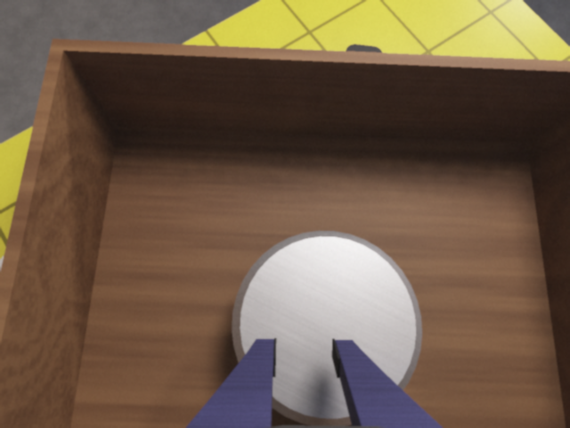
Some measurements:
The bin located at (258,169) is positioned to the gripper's left.
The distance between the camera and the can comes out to 0.191 m.
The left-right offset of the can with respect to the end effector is 0.009 m to the right.
